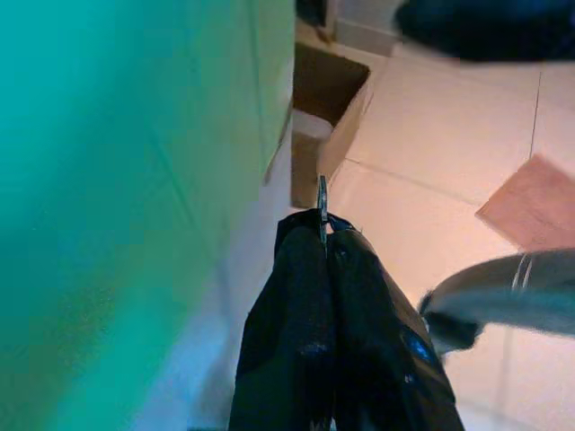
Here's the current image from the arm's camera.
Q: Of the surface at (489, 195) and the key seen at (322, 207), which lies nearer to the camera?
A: It looks like the key seen at (322, 207) is nearer.
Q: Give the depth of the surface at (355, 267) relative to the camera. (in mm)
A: I'd estimate 72 millimeters.
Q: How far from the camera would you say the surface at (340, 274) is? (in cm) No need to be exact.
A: The camera is 7 centimeters from the surface at (340, 274).
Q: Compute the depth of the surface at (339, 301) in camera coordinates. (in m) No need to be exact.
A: Its depth is about 0.07 meters.
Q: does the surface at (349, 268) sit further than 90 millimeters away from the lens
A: no
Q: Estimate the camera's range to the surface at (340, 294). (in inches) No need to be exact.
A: I'd estimate 3 inches.
